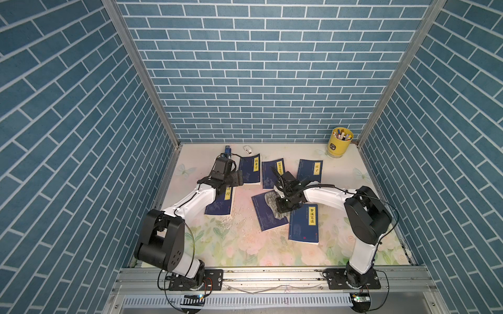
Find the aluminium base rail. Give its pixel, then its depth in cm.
(275, 291), 72.9 cm
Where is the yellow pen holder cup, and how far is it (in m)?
(338, 144), 1.087 m
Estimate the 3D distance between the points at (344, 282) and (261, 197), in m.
0.488
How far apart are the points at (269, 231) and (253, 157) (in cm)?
42.7
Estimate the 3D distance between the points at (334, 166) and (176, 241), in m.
0.941
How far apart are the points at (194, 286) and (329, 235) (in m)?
0.584
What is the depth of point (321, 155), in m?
1.180
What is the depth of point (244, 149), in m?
1.177
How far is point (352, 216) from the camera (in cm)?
50.5
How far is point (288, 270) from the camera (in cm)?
78.7
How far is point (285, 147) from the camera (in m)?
1.217
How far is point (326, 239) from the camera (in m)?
0.857
